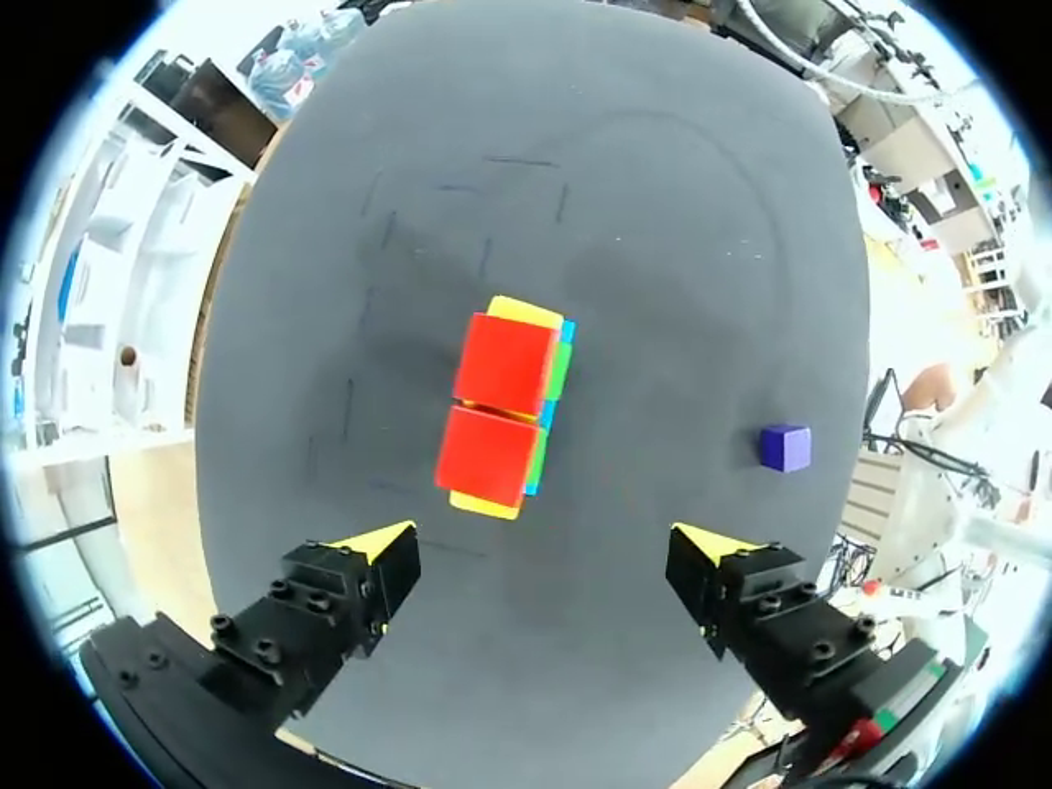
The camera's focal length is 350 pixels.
Is a gripper opening of 0.013 meters wide enough to fit around the red cube seen at (487, 447)?
Answer:
no
Which side of the image would the purple cube seen at (783, 442) move toward on its way to the red cube seen at (487, 447), the left or the right?
Answer:
left
For the purple cube seen at (783, 442) to reach the red cube seen at (487, 447), which depth direction relative to the camera is needed: farther or closer?
Answer:
closer
